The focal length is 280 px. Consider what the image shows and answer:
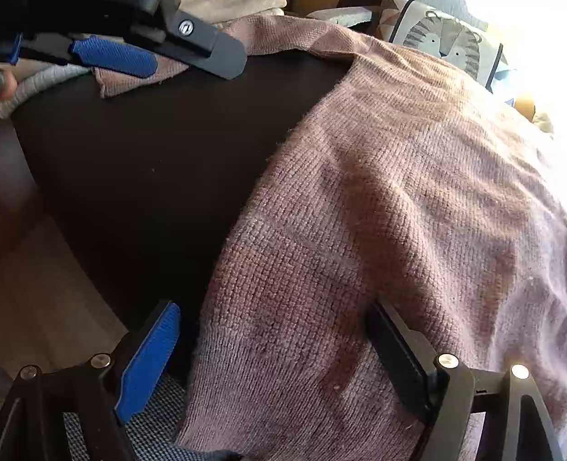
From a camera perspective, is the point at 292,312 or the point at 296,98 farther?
the point at 296,98

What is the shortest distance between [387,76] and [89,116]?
11.41 inches

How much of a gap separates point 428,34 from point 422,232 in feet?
2.676

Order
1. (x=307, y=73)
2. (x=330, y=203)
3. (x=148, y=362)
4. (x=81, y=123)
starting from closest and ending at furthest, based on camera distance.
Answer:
(x=148, y=362) < (x=330, y=203) < (x=81, y=123) < (x=307, y=73)

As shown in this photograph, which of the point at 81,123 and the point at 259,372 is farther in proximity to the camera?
the point at 81,123

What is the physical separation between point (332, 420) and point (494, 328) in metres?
0.089

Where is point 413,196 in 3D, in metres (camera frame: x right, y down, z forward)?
(0.070, -0.018, 0.141)

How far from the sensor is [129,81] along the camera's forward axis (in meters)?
0.212

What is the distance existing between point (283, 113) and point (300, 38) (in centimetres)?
14.1

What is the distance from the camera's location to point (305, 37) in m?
0.267

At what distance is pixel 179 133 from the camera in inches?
7.26

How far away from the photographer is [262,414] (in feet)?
0.295

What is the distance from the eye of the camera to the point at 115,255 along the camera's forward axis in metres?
0.127

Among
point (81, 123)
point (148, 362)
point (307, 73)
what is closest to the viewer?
point (148, 362)

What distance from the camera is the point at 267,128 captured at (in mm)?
195

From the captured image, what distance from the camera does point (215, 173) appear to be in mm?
164

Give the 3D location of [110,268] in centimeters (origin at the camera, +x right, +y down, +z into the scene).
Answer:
(-8.7, 2.0, 12.3)

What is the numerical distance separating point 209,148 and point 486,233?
18.2 cm

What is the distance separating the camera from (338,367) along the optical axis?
0.315 feet

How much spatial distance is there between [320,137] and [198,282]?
10.6cm

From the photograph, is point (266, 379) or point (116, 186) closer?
point (266, 379)

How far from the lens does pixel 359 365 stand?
0.305ft

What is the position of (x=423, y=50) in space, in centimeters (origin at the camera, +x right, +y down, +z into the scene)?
(41.1, -51.5, 61.7)
